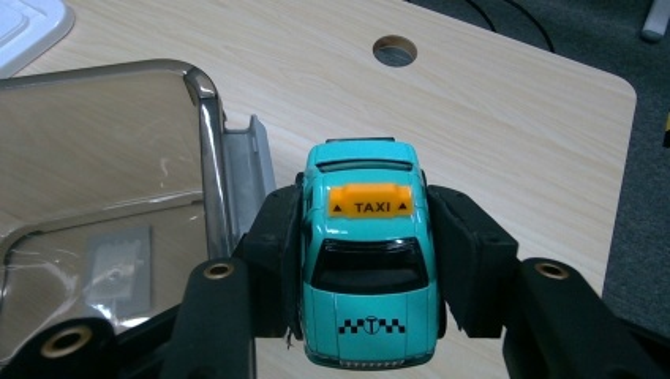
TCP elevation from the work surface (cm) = 17.2
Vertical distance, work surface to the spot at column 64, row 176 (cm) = 4.6
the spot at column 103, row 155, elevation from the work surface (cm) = 6.4
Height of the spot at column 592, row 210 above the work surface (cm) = 0.0
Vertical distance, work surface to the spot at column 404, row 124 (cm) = 0.0
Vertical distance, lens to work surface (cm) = 27.6
